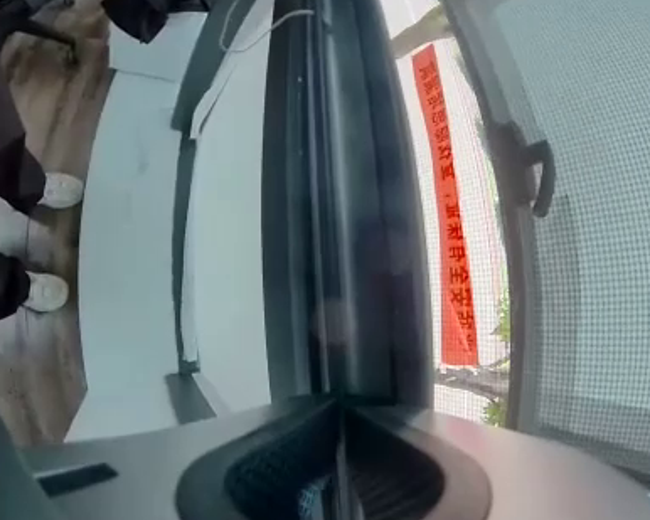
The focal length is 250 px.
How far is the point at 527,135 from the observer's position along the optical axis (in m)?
0.279

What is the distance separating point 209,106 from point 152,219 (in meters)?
0.415

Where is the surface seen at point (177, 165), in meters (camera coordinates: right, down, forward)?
(-0.530, -0.340, 0.825)

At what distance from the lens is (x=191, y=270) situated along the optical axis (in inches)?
31.79

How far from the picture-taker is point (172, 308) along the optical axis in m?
0.783

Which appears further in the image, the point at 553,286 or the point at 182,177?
the point at 182,177

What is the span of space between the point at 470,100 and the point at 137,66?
1.110 meters

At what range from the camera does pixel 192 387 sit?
2.226ft

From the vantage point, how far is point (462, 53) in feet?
1.067

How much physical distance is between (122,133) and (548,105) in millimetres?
1142

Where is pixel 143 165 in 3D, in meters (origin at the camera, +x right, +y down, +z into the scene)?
(-0.630, -0.329, 0.762)

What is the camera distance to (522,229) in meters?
0.281

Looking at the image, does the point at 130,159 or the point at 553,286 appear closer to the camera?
the point at 553,286

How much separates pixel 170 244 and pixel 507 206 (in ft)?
3.025

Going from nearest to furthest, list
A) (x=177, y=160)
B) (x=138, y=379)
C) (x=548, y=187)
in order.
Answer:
(x=548, y=187), (x=138, y=379), (x=177, y=160)

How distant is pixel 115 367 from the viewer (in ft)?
2.121

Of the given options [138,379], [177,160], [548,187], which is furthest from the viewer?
[177,160]

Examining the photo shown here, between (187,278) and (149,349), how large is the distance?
268mm

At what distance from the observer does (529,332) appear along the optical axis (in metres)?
0.276

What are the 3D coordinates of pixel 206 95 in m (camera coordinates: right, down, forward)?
(-0.374, -0.515, 0.685)

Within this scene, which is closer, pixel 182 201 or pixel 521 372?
pixel 521 372

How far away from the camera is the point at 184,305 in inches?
31.44

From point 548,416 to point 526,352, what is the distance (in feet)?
0.331
